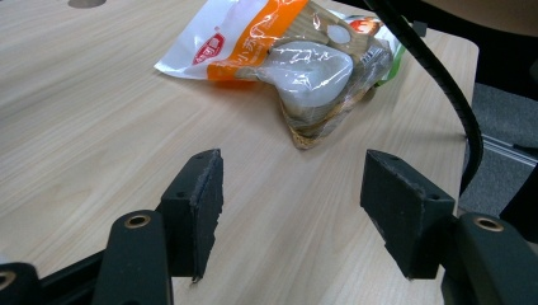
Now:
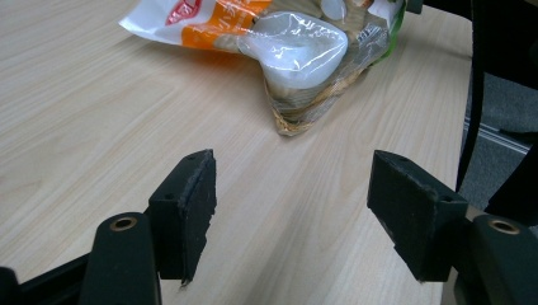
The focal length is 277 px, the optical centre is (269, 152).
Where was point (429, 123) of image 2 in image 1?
[433, 139]
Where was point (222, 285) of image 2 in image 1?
[248, 280]
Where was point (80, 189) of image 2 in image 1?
[123, 197]
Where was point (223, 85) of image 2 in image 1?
[244, 105]
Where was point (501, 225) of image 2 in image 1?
on the gripper
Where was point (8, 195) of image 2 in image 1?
[64, 200]
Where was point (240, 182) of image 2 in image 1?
[261, 191]
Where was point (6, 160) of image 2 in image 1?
[62, 171]
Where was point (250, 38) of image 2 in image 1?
[266, 67]
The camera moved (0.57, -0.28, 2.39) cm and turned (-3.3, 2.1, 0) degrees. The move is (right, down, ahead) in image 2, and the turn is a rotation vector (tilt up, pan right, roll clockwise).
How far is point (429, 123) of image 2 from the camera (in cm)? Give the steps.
Match in image 1: (433, 139)
Lens distortion: small
Without the rotation = (433, 139) rotated by (3.3, -2.1, 0) degrees = (420, 123)
Parallax in x = 420 - 429 = -9 px, too small to triangulate
Depth ≈ 23.7 cm
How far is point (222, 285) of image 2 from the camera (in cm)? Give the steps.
Match in image 1: (248, 280)
Lens distortion: small
Without the rotation = (248, 280) rotated by (3.3, -2.1, 0) degrees = (238, 262)
Parallax in y = 262 - 285 = -23 px
Pixels from centre = 262 - 152 = 110 px
Depth = (focal length × move down - pixels from centre × move ahead) / parallax = (277 × (-0.28) - 110 × 2.39) / (-23) = (-77.56 - 262.9) / (-23) = -340.46 / (-23) = 14.8 cm
